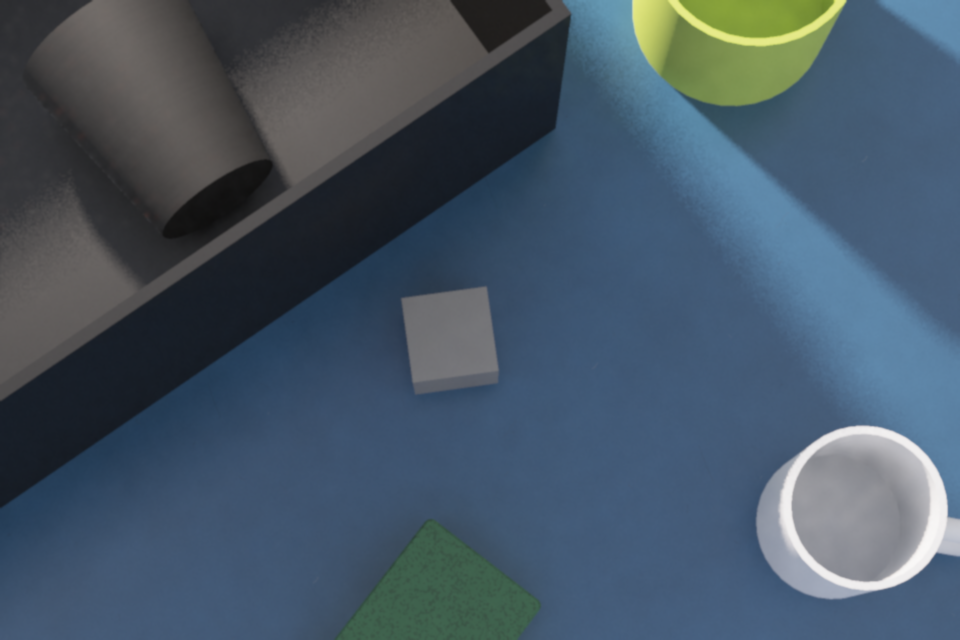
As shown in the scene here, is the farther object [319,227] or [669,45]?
[669,45]

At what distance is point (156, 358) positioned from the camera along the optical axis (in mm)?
887

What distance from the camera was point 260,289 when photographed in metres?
0.896

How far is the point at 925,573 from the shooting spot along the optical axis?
37.34 inches

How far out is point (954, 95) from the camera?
0.987m

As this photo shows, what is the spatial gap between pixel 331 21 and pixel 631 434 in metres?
0.238

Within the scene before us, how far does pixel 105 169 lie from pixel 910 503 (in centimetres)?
38.0

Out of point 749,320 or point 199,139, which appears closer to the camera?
point 199,139

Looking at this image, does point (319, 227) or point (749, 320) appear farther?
point (749, 320)

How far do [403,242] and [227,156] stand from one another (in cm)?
10.5

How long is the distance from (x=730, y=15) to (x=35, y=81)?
12.59 inches

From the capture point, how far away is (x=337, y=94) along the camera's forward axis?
0.983 metres

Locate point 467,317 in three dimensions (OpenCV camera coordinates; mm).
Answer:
(-5, -1, 930)

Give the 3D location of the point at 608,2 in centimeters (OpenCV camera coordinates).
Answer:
(6.0, -14.9, 99.4)

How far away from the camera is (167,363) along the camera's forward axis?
2.979ft

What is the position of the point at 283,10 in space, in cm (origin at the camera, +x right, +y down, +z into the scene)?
(-9.2, -14.5, 99.0)

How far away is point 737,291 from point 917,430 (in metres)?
0.103

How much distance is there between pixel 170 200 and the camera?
90.8 centimetres

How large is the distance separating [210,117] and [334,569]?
20.9 centimetres

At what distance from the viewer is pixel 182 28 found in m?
0.920

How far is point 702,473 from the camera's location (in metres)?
0.956
